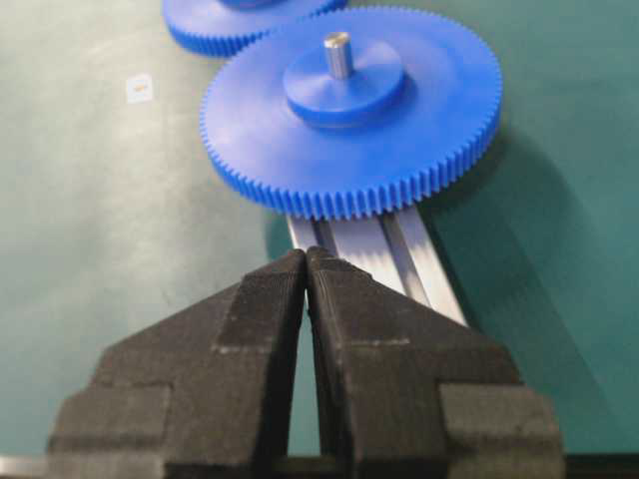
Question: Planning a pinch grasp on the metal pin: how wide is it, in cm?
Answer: My estimate is 1.2 cm.

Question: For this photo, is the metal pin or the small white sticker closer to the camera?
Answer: The nearer one is the metal pin.

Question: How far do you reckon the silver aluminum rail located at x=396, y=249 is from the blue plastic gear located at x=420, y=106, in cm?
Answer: Roughly 6.9 cm.

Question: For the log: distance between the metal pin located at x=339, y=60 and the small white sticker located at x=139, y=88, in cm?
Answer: Roughly 20.4 cm in a straight line.

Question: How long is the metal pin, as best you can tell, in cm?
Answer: My estimate is 2.2 cm.

